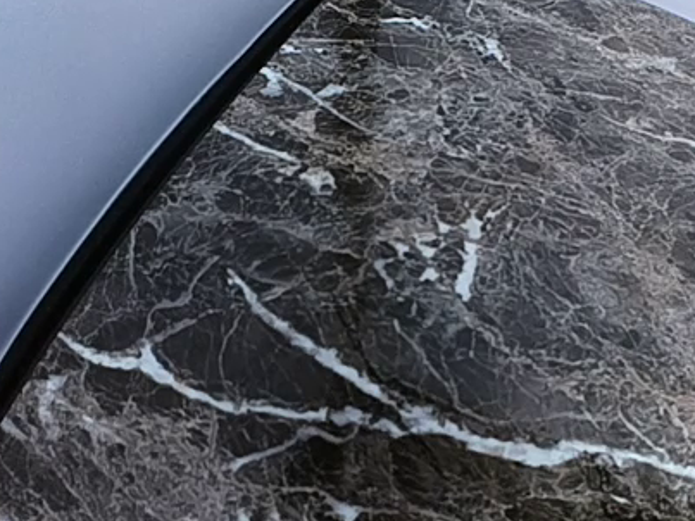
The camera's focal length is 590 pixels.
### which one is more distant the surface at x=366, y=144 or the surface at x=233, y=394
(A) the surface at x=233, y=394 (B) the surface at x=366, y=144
(B) the surface at x=366, y=144

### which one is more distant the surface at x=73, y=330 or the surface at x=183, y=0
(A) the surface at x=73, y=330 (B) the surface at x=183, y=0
(B) the surface at x=183, y=0

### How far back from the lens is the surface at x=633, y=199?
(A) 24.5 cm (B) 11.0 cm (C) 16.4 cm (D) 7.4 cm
(A) 24.5 cm

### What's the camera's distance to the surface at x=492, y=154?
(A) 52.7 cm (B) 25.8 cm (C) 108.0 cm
(B) 25.8 cm

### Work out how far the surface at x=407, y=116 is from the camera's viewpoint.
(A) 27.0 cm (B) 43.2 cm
(A) 27.0 cm

